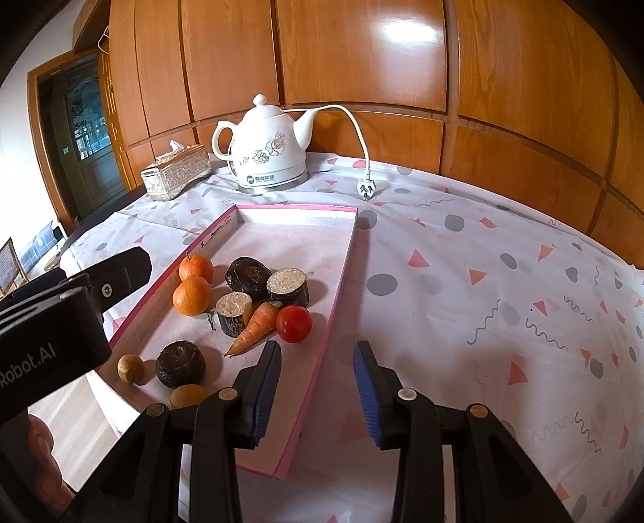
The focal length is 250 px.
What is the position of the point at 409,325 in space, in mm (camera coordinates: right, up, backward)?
(82, -40, -205)

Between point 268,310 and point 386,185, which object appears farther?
point 386,185

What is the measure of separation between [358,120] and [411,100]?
0.407ft

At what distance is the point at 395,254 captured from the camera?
27.8 cm

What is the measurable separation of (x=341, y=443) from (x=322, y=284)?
15.1 cm

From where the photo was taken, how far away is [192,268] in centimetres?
23.3

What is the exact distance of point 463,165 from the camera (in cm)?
39.1

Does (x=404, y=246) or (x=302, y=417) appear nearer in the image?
(x=302, y=417)

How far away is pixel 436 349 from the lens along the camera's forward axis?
0.186m

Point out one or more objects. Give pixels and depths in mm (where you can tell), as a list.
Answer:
- shallow pink-rimmed tray (338, 273)
- carrot (255, 328): 192 mm
- white floral electric kettle (269, 148): 393 mm
- silver tissue box (174, 172): 497 mm
- red tomato (293, 323): 183 mm

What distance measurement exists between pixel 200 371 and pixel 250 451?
0.071m

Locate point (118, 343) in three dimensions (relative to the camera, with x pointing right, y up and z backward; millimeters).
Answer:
(-187, -59, -174)

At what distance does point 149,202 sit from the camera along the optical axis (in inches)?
21.14

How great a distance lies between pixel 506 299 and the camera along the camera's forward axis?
22.3 centimetres

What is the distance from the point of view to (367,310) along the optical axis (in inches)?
8.65

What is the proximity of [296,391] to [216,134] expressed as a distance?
51.0cm

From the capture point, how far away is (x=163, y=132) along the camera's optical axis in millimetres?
718

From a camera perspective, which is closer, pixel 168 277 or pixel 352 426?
pixel 352 426
